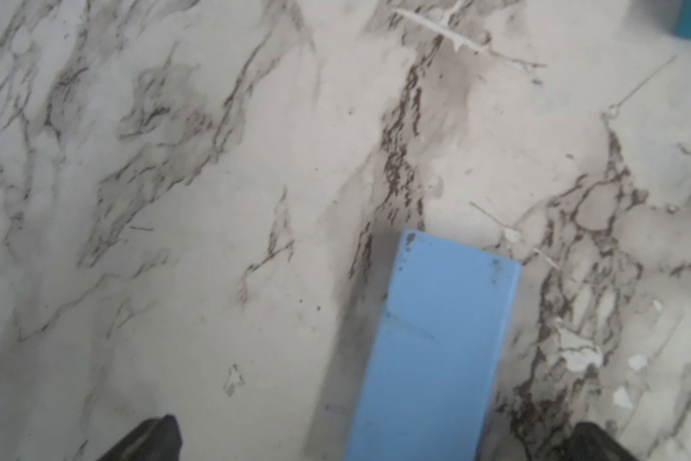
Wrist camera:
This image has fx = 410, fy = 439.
move to the light-blue block @ x=434, y=363 in tool frame: right by 0.6 inches, up by 0.6 inches, forward by 0.3 inches
